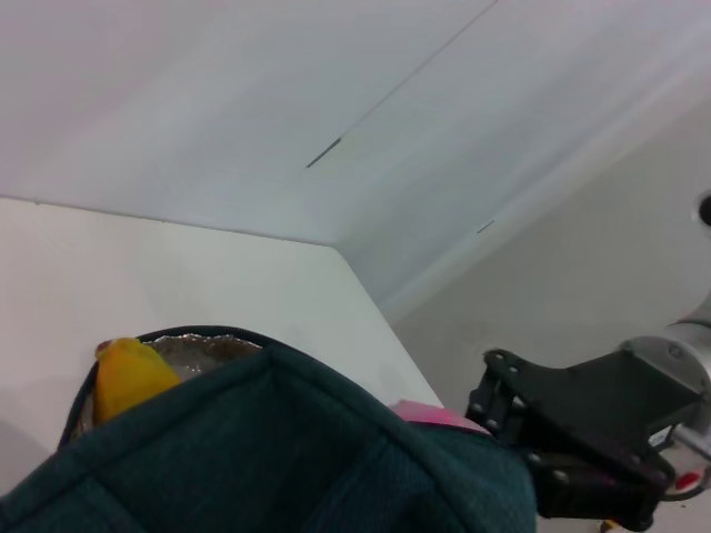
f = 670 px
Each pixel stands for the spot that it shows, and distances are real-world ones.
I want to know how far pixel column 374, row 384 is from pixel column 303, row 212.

The distance is about 0.204 m.

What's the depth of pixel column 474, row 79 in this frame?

Maybe 0.705 m.

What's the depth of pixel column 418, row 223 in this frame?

I'd estimate 1.050 m.

